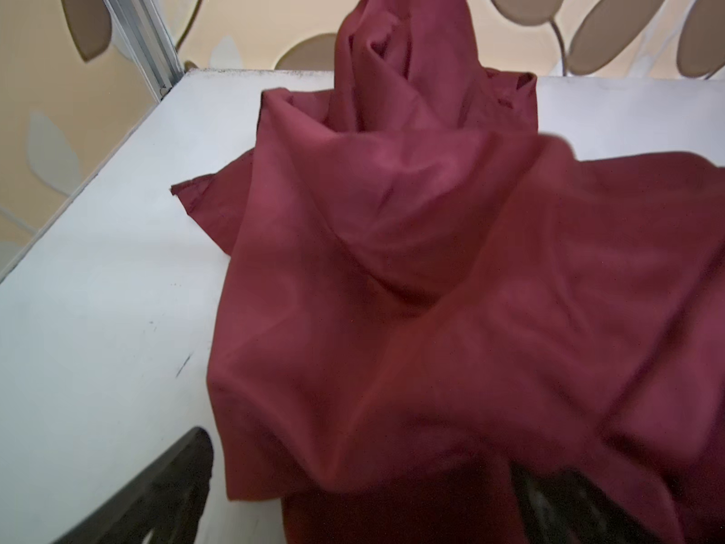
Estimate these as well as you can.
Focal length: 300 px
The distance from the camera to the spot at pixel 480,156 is 10 centimetres.
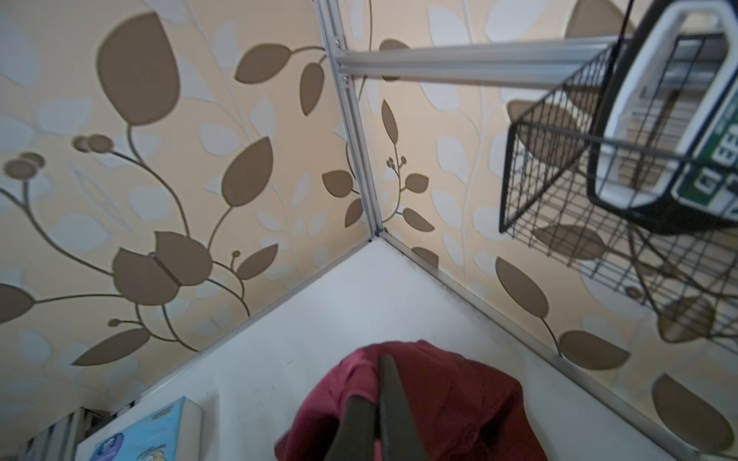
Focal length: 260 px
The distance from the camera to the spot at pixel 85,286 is 46 centimetres.
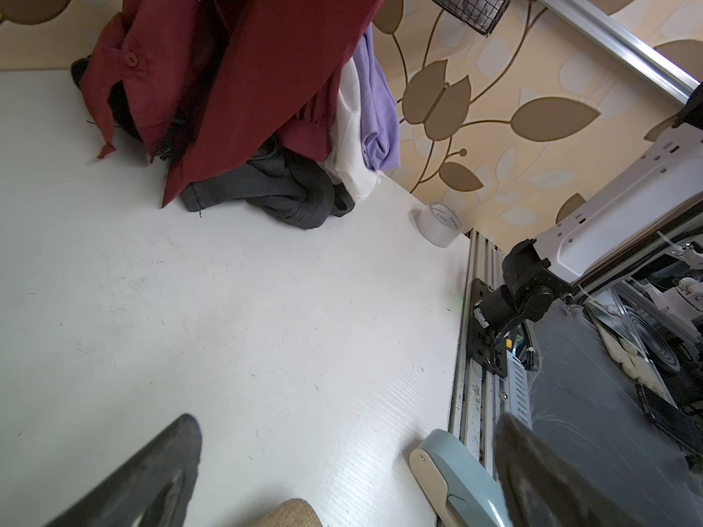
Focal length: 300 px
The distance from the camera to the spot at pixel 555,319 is 65 centimetres.
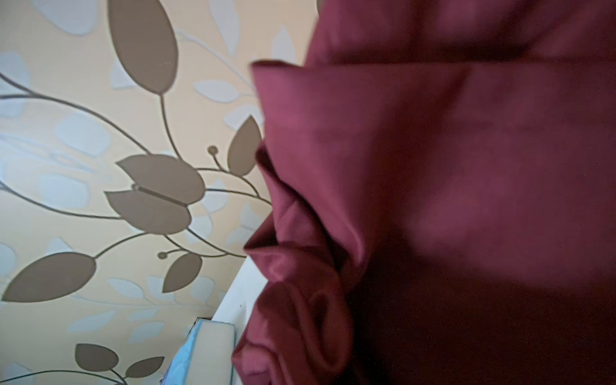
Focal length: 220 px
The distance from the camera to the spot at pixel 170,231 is 44 centimetres.
